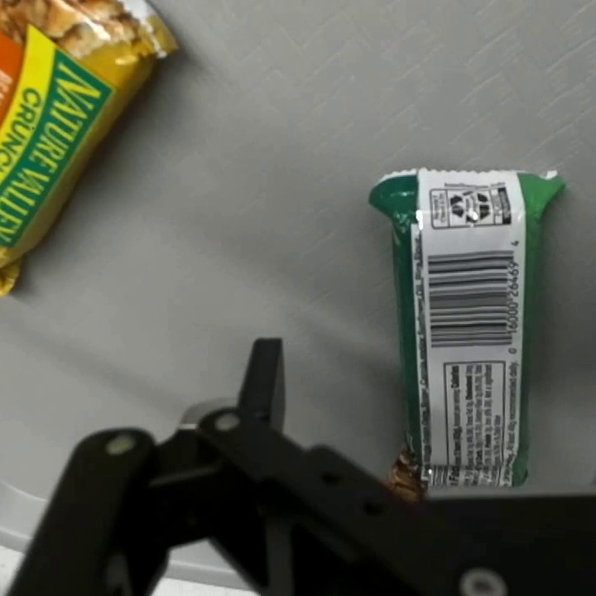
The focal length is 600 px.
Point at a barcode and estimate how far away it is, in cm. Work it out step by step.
Position in the image: (472, 278)
Opposite edges: (428, 300), (518, 297)
Size in pixels = √((518 − 428)² + (300 − 297)²) = 90 px
Actual size ≈ 2.7 cm
Depth = focal length × actual size / size in pixels = 600 × 2.7 / 90 = 18.0 cm
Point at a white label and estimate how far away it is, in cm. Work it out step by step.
Position in the image: (468, 228)
Opposite edges: (416, 328), (521, 328)
Size in pixels = 521 − 416 = 105 px
Actual size ≈ 3.2 cm
Depth = focal length × actual size / size in pixels = 600 × 3.2 / 105 = 18.3 cm
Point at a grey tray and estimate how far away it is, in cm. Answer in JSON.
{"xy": [214, 249], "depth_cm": 21.0}
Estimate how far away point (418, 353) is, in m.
0.19
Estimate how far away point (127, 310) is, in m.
0.23
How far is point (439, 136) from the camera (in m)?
0.18
